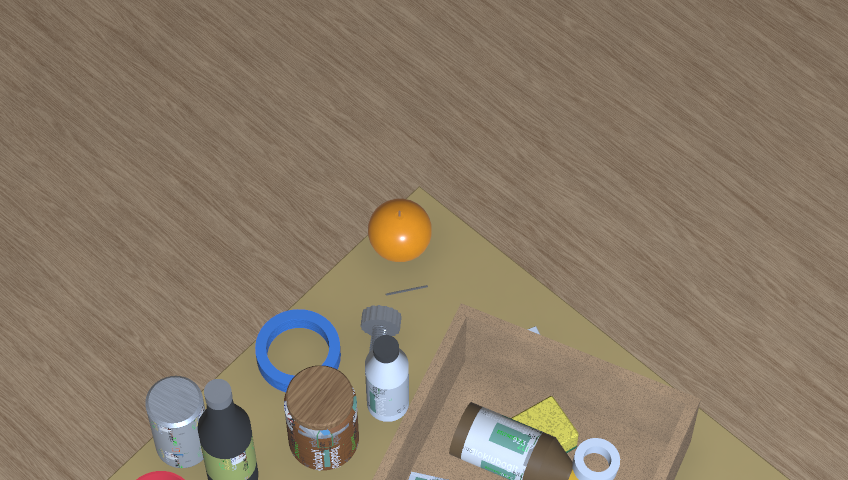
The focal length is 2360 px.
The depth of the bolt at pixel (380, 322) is 2.83 m.
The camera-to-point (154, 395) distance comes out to 2.69 m.
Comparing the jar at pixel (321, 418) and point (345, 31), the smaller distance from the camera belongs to the jar at pixel (321, 418).
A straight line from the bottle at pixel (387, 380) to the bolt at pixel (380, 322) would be 0.13 m long.
